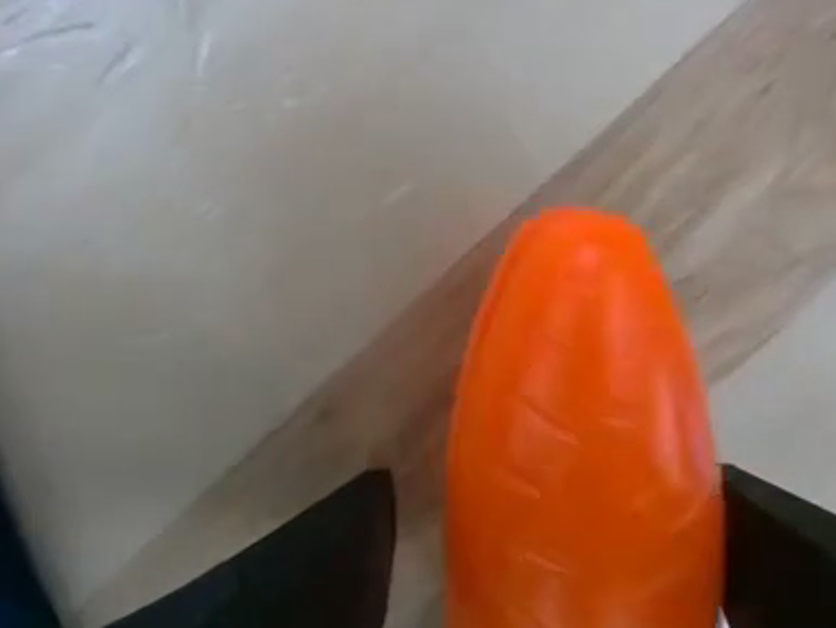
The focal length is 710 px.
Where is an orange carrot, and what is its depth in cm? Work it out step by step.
Location: (580, 479)
Opposite edges: (446, 486), (720, 486)
Apparent size = 720 - 446 = 274 px
Real size ≈ 3.3 cm
Depth = focal length × real size / apparent size = 710 × 3.3 / 274 = 8.6 cm
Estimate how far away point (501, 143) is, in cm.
9.7
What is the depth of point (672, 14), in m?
0.098
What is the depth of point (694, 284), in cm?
11.2
